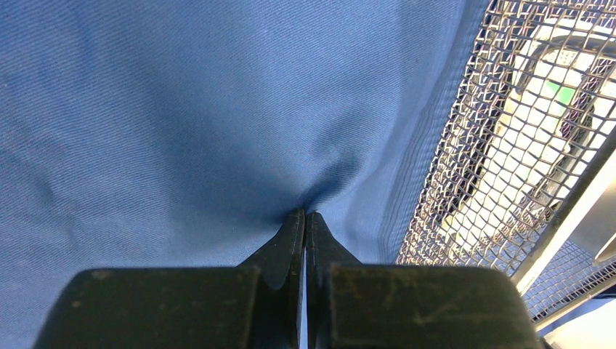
**Please determine whether the surface at x=402, y=320 is closer to the camera than the surface at x=125, y=152. (yes/no)**
yes

**Could you figure out which of the surface at x=264, y=230 and the surface at x=233, y=51 is farther away?**
My answer is the surface at x=264, y=230.

**distance from camera to the surface at x=269, y=30?**
I'd say 10.5 cm.

